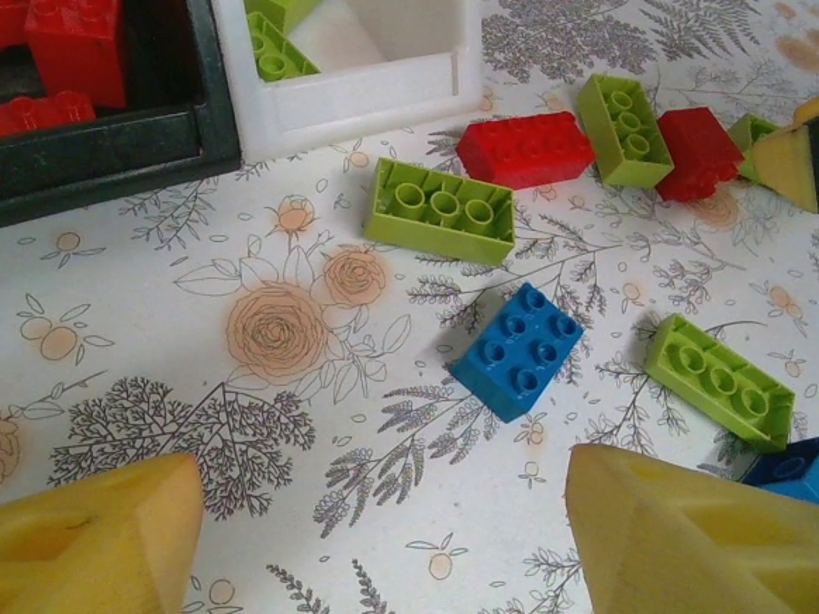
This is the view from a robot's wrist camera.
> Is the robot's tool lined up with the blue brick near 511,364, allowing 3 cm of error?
no
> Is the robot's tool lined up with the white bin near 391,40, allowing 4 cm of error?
no
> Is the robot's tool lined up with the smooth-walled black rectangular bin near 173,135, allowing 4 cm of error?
no
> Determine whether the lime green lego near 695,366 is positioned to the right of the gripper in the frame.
yes
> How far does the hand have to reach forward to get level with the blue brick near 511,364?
10.6 cm
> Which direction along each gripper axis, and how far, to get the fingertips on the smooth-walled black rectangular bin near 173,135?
left: 7.6 cm; up: 3.1 cm; forward: 13.4 cm
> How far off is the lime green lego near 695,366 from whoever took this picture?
24.5 cm
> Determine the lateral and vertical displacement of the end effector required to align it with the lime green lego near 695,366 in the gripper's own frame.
right: 14.3 cm; down: 7.2 cm
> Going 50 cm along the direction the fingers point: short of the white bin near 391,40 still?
no
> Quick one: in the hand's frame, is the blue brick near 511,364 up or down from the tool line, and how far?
down: 5.1 cm
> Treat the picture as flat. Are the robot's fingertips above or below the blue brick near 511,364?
below
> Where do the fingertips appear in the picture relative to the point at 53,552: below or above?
above
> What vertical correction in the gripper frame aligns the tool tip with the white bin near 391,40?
up: 5.8 cm
